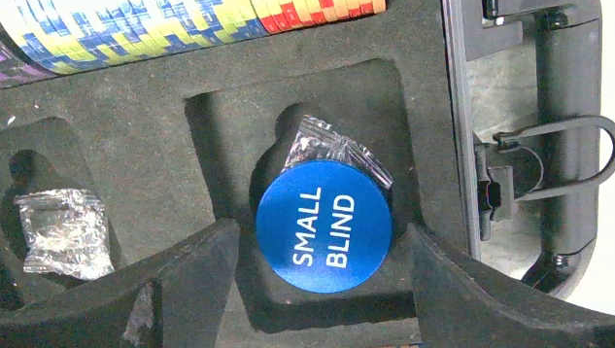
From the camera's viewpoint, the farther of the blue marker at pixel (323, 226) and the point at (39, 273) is the point at (39, 273).
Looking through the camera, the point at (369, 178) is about 14.0 centimeters away.
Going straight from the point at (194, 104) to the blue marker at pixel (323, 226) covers 5.8 centimeters.
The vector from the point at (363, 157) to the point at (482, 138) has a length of 6.4 centimeters.
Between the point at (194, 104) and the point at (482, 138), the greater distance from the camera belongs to the point at (482, 138).
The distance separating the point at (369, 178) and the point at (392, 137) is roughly 1.6 centimeters.
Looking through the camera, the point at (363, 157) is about 14.5 centimeters away.
